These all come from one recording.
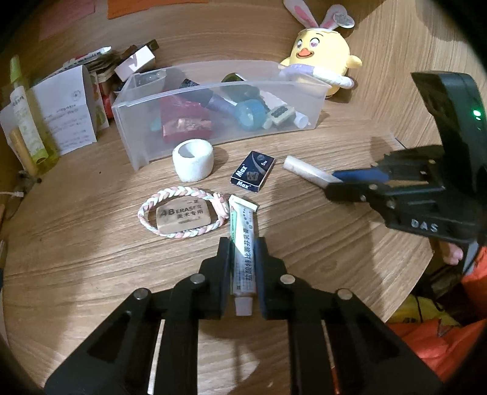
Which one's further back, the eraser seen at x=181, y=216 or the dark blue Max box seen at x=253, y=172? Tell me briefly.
The farther one is the dark blue Max box.

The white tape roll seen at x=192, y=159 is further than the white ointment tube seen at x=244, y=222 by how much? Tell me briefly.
By about 0.025 meters.

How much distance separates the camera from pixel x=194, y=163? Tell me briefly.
0.158 meters.

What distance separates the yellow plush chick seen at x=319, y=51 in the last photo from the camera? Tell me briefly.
0.274 meters or so.

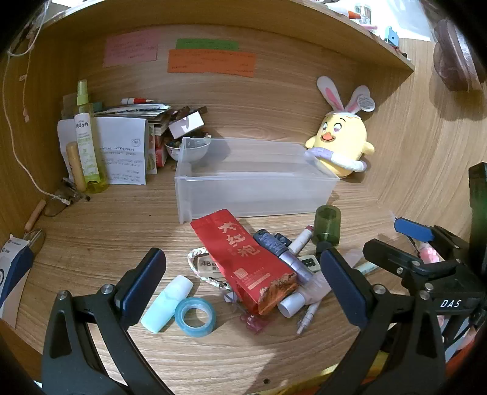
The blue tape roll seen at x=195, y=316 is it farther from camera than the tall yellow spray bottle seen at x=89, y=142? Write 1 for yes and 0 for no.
0

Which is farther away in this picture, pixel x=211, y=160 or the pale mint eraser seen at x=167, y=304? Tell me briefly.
I'd go with pixel x=211, y=160.

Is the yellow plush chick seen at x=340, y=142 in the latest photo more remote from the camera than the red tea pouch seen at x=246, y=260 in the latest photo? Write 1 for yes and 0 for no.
1

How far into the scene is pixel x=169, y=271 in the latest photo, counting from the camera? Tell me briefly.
0.198 meters from the camera.

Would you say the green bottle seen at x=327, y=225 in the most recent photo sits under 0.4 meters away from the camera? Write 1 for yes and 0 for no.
1

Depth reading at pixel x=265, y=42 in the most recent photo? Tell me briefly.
It's 0.343 meters away.

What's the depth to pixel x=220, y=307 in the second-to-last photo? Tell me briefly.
Around 0.063 meters.

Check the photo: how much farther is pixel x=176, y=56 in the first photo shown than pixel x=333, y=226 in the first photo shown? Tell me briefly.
Just about 0.152 meters.

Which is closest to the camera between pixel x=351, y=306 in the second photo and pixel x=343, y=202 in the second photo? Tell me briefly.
Pixel x=351, y=306 in the second photo is the nearer one.

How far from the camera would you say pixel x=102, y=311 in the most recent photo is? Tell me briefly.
It's 0.047 meters away.

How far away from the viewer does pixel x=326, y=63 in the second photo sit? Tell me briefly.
Estimated at 0.389 meters.

